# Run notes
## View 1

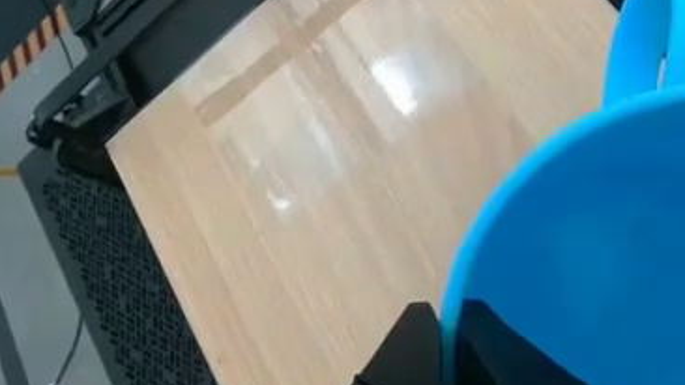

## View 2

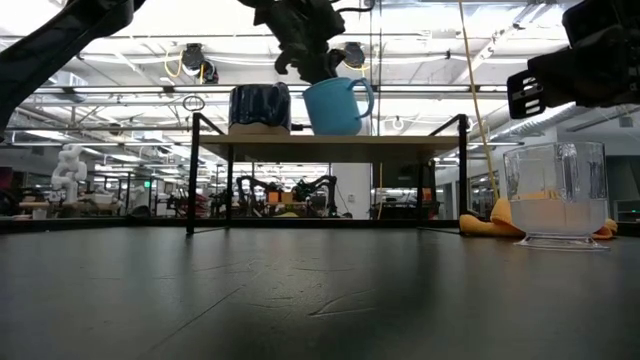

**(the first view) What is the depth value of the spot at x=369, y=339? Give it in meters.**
~0.214 m

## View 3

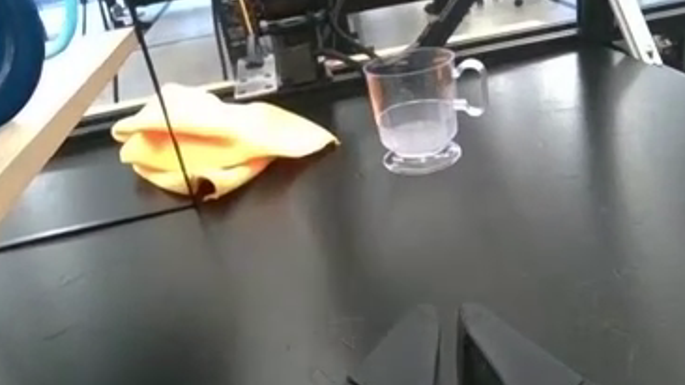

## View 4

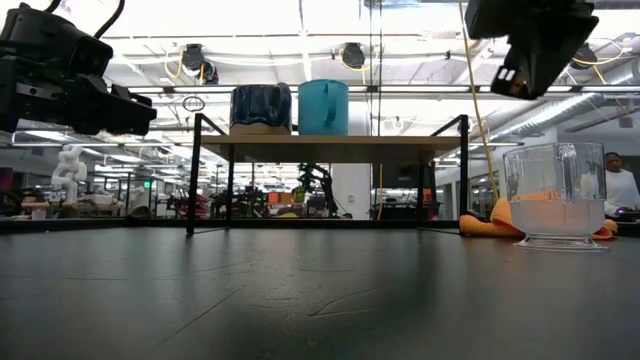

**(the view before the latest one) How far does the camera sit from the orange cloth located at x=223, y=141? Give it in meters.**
~0.538 m

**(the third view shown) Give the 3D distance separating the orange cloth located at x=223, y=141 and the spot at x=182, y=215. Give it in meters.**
~0.079 m

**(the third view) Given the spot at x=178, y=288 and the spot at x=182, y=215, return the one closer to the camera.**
the spot at x=178, y=288

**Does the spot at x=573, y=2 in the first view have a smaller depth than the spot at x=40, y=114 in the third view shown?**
yes

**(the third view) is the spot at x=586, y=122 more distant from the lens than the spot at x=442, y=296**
yes

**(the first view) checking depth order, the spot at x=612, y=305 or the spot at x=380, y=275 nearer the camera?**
the spot at x=612, y=305

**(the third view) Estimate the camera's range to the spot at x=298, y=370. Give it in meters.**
~0.311 m

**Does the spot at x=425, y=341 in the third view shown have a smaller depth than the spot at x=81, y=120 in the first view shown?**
yes

